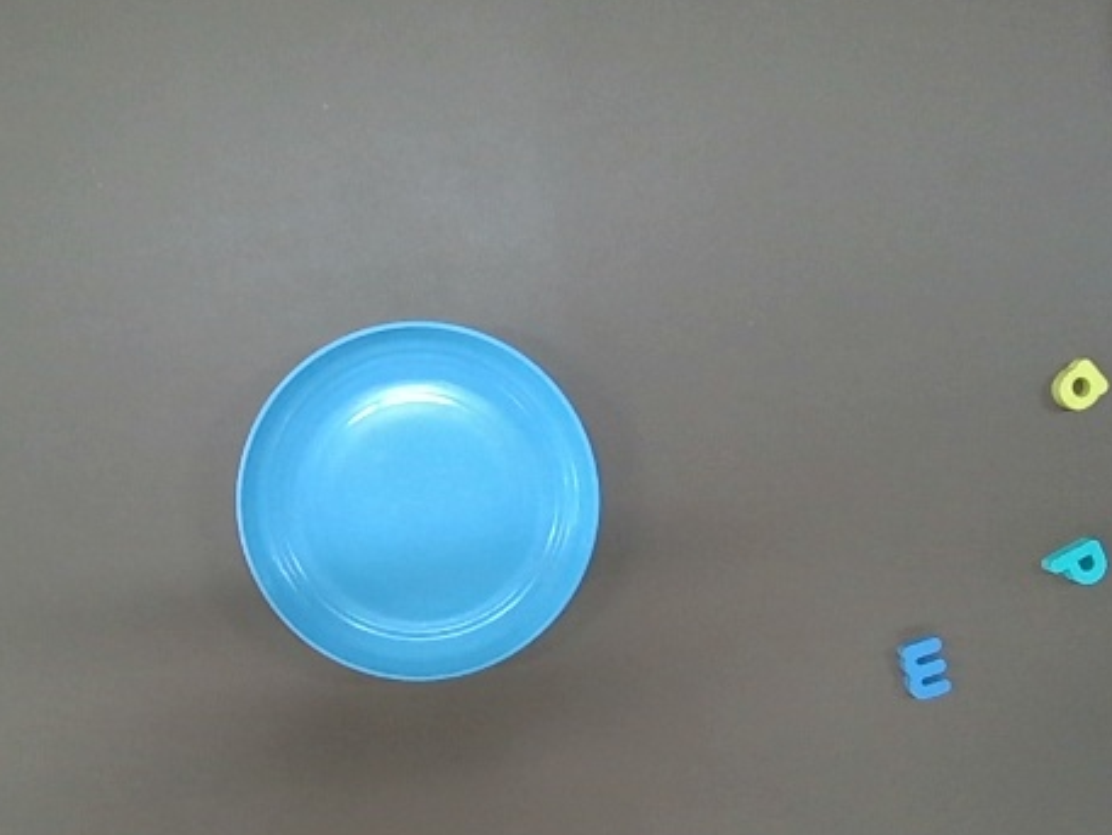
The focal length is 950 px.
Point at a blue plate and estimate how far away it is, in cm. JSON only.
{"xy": [417, 483], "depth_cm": 53.2}
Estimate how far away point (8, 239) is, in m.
0.507
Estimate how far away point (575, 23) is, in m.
0.494
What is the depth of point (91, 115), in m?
0.497
